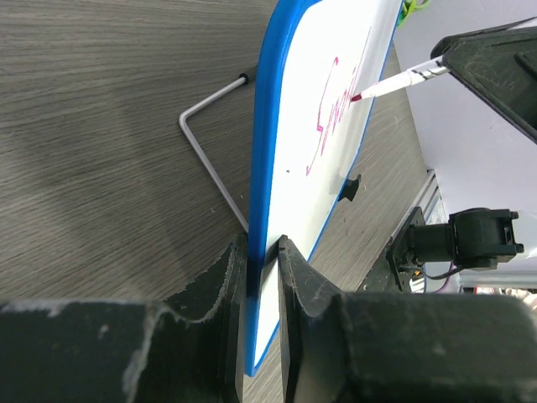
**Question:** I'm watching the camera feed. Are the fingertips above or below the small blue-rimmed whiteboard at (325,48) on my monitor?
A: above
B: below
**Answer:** B: below

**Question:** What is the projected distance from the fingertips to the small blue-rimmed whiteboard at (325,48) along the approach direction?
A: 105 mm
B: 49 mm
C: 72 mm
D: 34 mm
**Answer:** D: 34 mm

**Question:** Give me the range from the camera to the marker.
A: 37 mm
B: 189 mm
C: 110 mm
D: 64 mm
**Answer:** B: 189 mm

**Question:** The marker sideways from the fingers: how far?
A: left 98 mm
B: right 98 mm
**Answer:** B: right 98 mm

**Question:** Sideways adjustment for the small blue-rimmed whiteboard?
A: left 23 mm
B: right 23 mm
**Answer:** B: right 23 mm

